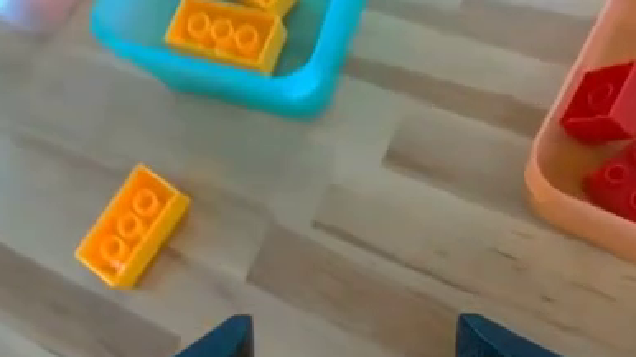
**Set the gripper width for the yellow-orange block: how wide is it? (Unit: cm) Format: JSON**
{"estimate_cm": 3.7}

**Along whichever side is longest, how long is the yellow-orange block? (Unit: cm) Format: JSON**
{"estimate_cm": 6.6}

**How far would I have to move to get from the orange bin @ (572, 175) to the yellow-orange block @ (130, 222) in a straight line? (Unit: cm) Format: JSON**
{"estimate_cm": 24.2}

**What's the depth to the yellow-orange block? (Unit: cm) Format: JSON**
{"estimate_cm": 30.6}

